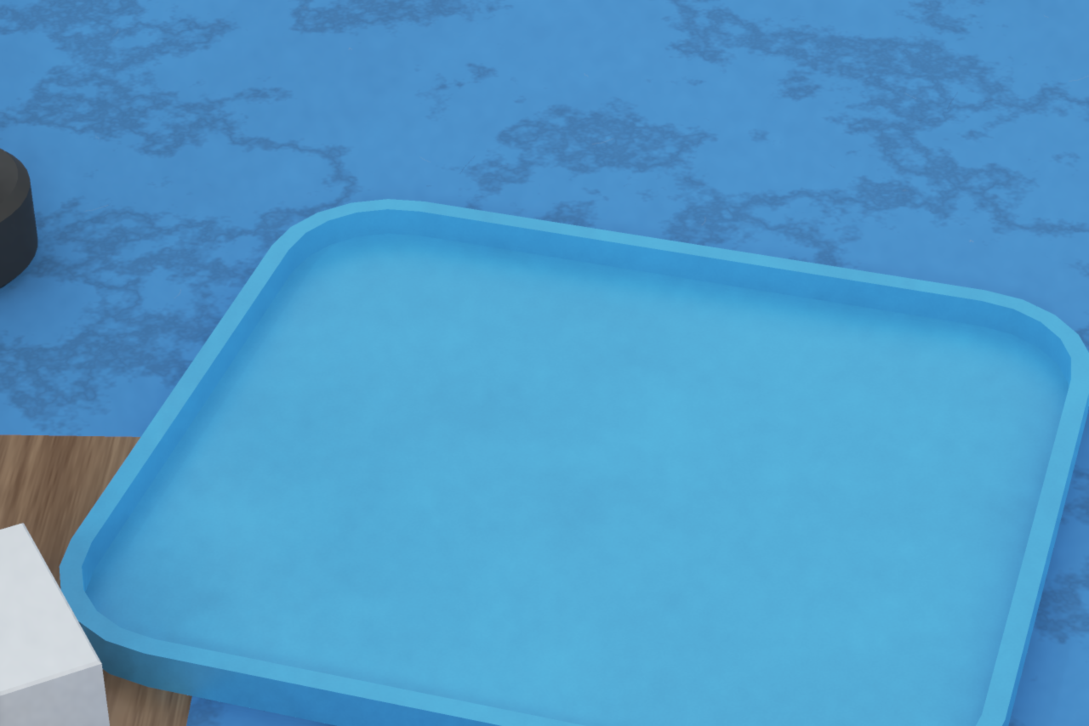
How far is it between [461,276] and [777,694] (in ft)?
0.839

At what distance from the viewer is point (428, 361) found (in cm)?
105.6

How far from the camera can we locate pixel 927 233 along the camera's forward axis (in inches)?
44.38

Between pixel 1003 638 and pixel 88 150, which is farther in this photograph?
pixel 88 150

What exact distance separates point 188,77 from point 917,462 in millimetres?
389

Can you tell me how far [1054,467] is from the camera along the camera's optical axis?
0.984 metres

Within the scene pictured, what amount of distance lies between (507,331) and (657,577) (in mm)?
150

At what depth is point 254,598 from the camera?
95.0cm

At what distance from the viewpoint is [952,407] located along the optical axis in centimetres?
103.0

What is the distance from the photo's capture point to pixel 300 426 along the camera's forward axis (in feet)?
3.363

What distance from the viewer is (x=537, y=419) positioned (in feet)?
3.369

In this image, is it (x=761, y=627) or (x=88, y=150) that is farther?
(x=88, y=150)

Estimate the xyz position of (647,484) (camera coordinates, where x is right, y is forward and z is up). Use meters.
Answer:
(0.035, 0.996, -0.042)

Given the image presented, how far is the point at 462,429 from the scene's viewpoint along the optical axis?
102.3 cm

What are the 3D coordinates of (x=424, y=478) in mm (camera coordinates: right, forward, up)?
(-41, 1000, -40)

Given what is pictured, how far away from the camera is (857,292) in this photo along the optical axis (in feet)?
3.539

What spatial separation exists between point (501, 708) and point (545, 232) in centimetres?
25.4

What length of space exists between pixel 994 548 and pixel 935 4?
378 millimetres

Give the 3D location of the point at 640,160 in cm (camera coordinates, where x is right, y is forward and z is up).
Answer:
(3.8, 117.2, 8.2)

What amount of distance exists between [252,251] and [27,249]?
8.5 cm
